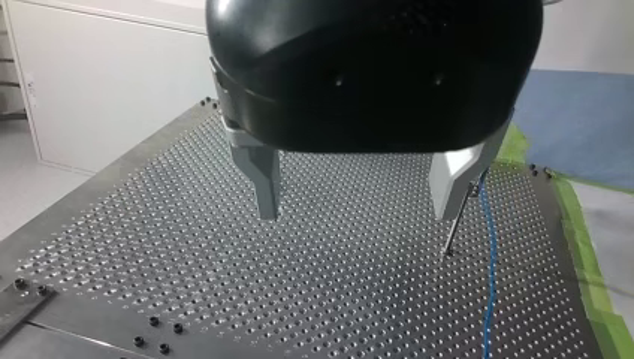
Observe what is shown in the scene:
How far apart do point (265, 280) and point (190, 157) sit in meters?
0.357

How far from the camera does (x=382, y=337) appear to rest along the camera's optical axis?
1.795 feet

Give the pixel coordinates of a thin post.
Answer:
(455,226)

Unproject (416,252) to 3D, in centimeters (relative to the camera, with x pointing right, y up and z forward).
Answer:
(14.5, -9.0, 70.0)

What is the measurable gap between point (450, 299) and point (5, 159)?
2.184m

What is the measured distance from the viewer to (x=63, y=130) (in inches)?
75.39

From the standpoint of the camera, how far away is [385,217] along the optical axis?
2.527 ft

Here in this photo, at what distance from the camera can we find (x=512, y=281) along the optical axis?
2.189 feet

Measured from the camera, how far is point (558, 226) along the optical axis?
81.5 centimetres

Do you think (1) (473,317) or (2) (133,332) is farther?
(1) (473,317)

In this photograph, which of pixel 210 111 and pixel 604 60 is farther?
pixel 604 60

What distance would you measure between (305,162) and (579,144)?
72.3 centimetres

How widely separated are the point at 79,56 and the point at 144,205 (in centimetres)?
127.7

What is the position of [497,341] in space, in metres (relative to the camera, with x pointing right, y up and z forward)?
(0.217, -0.183, 0.565)

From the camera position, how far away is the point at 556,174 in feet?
3.292

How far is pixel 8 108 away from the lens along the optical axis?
7.130 ft

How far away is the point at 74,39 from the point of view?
5.451 feet
